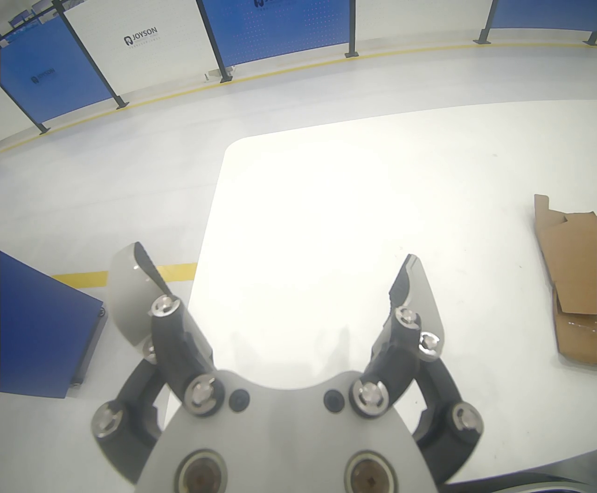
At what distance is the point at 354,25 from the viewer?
226.6 cm

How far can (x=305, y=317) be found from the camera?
27.7 cm

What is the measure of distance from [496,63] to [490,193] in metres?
3.010

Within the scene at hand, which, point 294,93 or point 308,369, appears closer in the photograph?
point 308,369

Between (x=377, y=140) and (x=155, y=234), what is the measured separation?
1371 mm

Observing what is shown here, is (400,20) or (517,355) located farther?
(400,20)

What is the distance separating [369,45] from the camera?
2.442 m

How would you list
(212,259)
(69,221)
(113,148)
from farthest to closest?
(113,148) → (69,221) → (212,259)

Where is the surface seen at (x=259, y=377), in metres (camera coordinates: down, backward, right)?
(0.146, -0.246, -0.035)

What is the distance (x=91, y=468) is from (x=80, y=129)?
3.580 meters

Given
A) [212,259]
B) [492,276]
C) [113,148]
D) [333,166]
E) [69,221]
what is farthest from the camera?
[113,148]

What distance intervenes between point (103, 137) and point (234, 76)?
169.7 cm

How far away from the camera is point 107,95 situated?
9.016 ft

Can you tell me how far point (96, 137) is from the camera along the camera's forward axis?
7.920 feet

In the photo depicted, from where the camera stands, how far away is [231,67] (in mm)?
2621

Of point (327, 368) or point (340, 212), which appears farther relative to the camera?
point (340, 212)

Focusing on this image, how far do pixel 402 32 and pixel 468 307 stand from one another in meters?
3.351

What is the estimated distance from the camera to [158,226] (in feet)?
4.596

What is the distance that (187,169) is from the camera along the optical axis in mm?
1717

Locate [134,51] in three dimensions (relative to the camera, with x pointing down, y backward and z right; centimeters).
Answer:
(-223.7, -236.5, -179.4)

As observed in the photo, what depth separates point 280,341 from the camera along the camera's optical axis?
0.868ft

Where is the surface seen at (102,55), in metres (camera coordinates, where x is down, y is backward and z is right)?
(-2.222, -2.354, -2.185)

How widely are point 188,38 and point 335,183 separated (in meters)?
3.158
